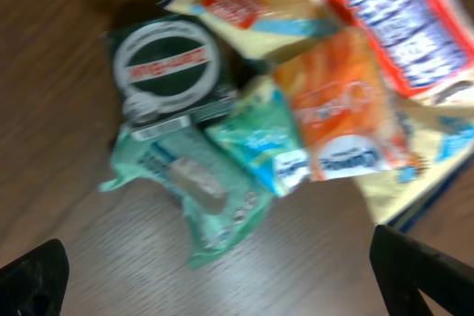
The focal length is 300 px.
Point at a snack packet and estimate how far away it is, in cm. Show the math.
Pixel: (170, 66)
Endpoints: (154, 20), (187, 125)
Size in pixels = √((187 - 154)² + (125 - 20)²) = 110 px
Actual size ≈ 6.5 cm
Depth = focal length × actual size / size in pixels = 300 × 6.5 / 110 = 17.7 cm
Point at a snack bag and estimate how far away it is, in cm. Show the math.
Pixel: (328, 79)
Endpoints: (317, 46), (366, 174)
Size in pixels = √((366 - 317)² + (174 - 46)²) = 137 px
Actual size ≈ 7.3 cm
Depth = focal length × actual size / size in pixels = 300 × 7.3 / 137 = 16.0 cm
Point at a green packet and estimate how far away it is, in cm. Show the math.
Pixel: (175, 159)
Endpoints: (119, 135), (242, 239)
Size in pixels = √((242 - 119)² + (239 - 135)²) = 161 px
Actual size ≈ 10.7 cm
Depth = focal length × actual size / size in pixels = 300 × 10.7 / 161 = 19.9 cm
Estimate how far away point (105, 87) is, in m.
0.198
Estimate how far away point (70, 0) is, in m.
0.181
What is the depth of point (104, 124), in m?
0.204
